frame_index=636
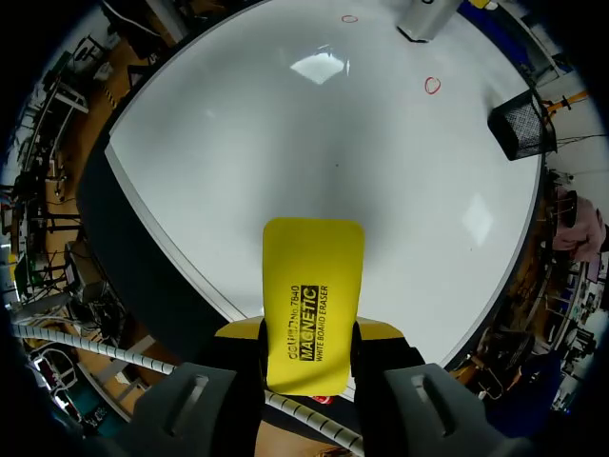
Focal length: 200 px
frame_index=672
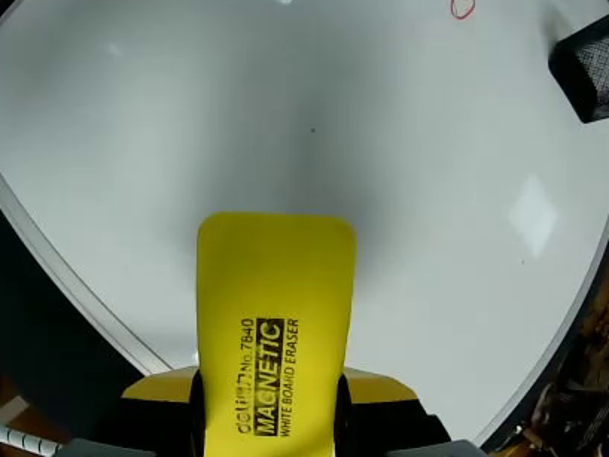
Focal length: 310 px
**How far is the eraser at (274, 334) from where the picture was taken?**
~85 mm

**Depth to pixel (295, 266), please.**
~87 mm

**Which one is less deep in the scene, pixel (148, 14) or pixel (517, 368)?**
Pixel (148, 14)

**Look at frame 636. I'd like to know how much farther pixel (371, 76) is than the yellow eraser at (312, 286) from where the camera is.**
~79 mm

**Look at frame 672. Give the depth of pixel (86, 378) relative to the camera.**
~155 mm

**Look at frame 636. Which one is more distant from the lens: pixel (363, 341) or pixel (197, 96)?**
Pixel (197, 96)

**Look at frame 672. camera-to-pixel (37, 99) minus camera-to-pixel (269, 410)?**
~64 mm

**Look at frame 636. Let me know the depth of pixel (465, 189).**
~173 mm

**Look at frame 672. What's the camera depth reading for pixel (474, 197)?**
~187 mm

